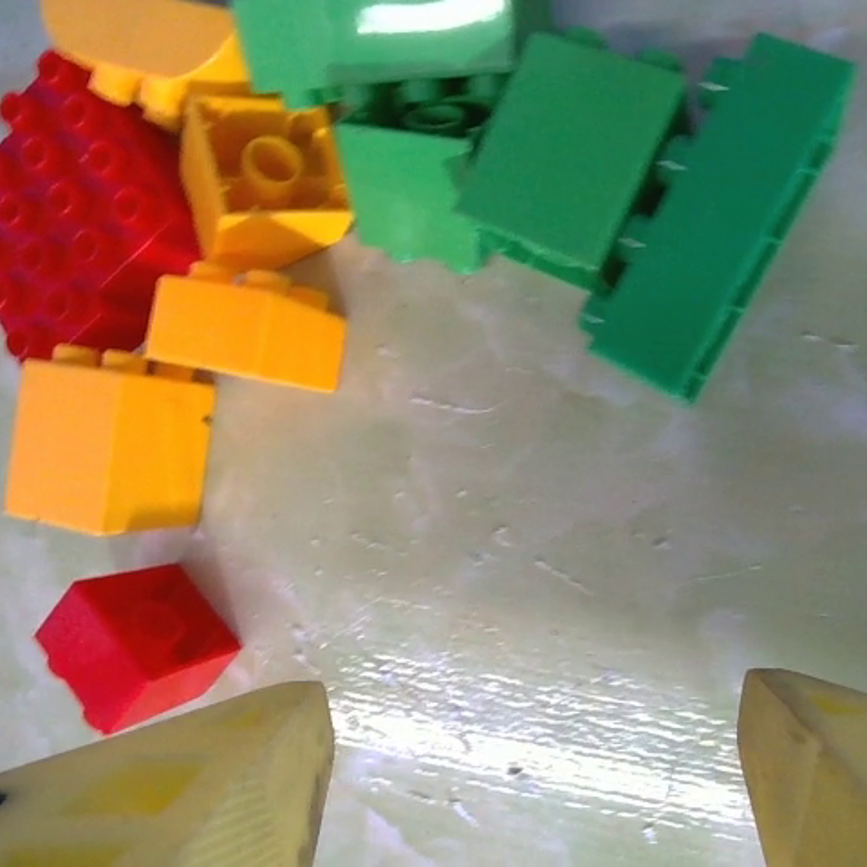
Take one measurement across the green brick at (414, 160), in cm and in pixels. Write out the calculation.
Physical size ≈ 3.8 cm
Edges: (406, 260), (421, 82)
Size in the image = √((421 - 406)² + (260 - 82)²) = 179 px
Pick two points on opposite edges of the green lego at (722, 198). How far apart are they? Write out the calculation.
Physical size ≈ 6.3 cm
Edges: (630, 369), (804, 47)
Size in the image = √((804 - 630)² + (369 - 47)²) = 366 px
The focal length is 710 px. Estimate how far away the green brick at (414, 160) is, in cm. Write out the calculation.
Distance = focal length · physical size / size in the image = 710 · 3.8 / 179 = 15.1 cm
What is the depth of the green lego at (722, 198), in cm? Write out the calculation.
Distance = focal length · physical size / size in the image = 710 · 6.3 / 366 = 12.2 cm
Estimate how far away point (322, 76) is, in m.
0.152
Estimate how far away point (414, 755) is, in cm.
16.9
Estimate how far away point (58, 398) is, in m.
0.166
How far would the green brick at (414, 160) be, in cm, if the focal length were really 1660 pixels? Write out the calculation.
Distance = focal length · physical size / size in the image = 1660 · 3.8 / 179 = 35.2 cm
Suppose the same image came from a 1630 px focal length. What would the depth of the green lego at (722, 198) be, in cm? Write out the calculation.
Distance = focal length · physical size / size in the image = 1630 · 6.3 / 366 = 28.1 cm
